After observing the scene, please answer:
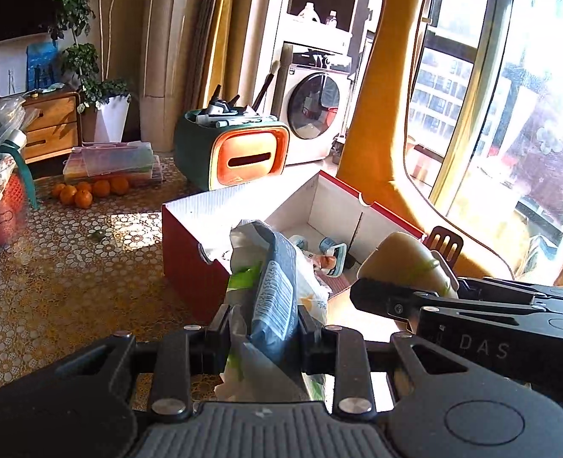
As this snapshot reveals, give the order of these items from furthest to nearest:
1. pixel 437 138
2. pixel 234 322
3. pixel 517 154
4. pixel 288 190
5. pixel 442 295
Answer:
pixel 437 138, pixel 517 154, pixel 288 190, pixel 442 295, pixel 234 322

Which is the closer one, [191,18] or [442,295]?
[442,295]

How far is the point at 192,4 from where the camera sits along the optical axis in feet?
4.439

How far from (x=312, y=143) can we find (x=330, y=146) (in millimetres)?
231

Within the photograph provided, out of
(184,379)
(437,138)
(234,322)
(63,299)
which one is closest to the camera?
(184,379)

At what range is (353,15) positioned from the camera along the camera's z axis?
74.62 inches

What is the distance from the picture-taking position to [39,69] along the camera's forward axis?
127.0cm

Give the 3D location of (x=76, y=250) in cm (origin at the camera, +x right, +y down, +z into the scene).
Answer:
(-30.7, 3.0, 40.8)

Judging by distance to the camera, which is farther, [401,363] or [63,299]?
[63,299]

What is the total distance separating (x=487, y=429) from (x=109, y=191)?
624 mm

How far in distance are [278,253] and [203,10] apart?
5.686ft

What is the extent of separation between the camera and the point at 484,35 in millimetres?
780

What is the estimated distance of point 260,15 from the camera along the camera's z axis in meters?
1.412

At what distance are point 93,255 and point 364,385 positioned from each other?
450 mm

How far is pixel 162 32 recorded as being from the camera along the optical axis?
4.557ft

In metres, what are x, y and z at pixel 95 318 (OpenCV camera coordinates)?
(-0.221, 0.106, 0.323)

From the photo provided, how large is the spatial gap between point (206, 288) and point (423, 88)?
2798 millimetres

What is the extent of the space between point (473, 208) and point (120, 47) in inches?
99.50

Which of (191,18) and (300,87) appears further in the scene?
(300,87)

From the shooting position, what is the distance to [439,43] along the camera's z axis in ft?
6.799

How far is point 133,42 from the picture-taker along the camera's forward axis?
4.849 feet

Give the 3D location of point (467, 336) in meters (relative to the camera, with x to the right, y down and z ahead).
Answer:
(0.070, 0.039, 0.100)

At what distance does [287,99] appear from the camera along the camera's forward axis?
72.18 inches
